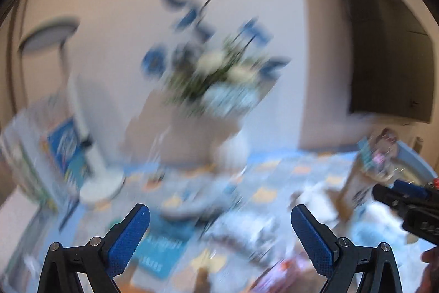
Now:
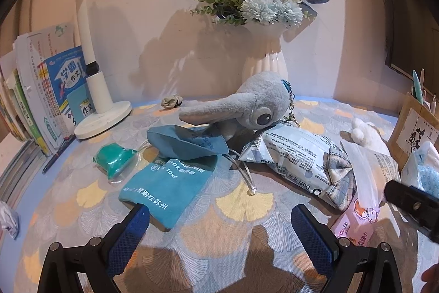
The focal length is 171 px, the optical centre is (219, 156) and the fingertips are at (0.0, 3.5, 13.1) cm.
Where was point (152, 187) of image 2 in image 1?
[151, 254]
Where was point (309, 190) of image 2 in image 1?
[247, 255]
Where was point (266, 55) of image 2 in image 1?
[227, 137]
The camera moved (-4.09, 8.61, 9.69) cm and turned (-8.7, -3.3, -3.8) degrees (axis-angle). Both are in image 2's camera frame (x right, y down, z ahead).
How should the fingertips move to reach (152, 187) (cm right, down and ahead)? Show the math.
Match in image 1: (151, 254)
Lens distortion: too large to triangulate
Depth ≈ 14.6 cm
Right of the camera ≈ -6.1 cm
Down from the camera ≈ 2.9 cm
From the fingertips = (right, down, depth) − fingertips = (-6.1, 2.9, 14.6) − (0.0, 3.5, 13.1) = (-6.1, -0.6, 1.5) cm
Would closing now pinch that exact spot? no
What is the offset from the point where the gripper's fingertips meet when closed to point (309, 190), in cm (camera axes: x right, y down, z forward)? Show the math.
Match in image 1: (247, 255)
Lens distortion: too large to triangulate
Depth ≈ 15.5 cm
Right of the camera ≈ 9.3 cm
Down from the camera ≈ 3.5 cm
From the fingertips = (right, down, depth) − fingertips = (9.3, 3.5, 15.5) − (0.0, 3.5, 13.1) = (9.3, 0.0, 2.4) cm
Would closing now pinch that exact spot? no
